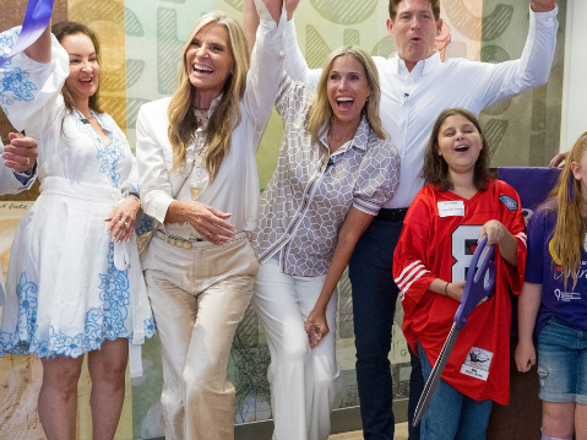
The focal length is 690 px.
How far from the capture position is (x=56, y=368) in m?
2.58

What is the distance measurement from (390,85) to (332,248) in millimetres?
810

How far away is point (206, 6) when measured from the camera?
3372 mm

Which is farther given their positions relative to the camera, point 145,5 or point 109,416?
point 145,5

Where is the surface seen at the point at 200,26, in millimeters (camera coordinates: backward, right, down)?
(-2680, -352, -738)

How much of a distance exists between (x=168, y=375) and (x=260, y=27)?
4.41ft

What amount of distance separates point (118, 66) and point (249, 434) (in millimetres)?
1910

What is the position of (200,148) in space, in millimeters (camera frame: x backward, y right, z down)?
(-2671, -351, -270)

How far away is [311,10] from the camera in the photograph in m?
3.57

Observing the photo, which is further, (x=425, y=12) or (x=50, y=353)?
(x=425, y=12)

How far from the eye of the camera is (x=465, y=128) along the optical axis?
8.70ft

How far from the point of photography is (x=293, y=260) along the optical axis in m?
2.80

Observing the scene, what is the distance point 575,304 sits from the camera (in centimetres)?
244

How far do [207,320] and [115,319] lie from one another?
337mm

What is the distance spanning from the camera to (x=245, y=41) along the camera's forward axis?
2750 mm

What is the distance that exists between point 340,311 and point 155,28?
172cm

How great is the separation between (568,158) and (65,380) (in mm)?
2043

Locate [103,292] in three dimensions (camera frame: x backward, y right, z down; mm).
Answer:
(-2564, -684, 262)

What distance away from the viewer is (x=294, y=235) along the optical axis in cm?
278

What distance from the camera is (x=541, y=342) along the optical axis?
2523mm
